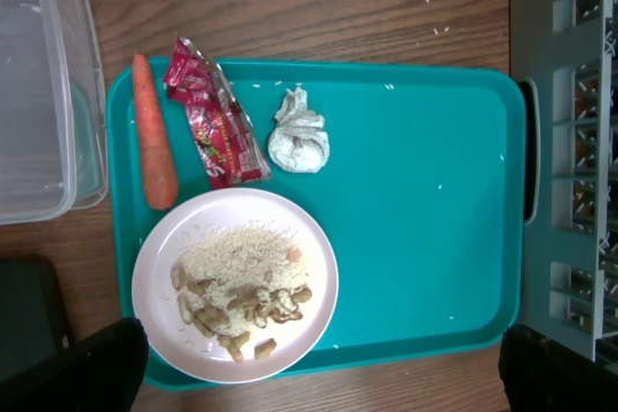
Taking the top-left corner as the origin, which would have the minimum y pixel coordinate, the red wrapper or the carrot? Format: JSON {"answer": "the red wrapper"}
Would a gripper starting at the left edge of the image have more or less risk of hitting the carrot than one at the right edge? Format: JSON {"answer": "more"}
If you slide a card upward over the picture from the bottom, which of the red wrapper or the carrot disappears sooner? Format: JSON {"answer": "the carrot"}
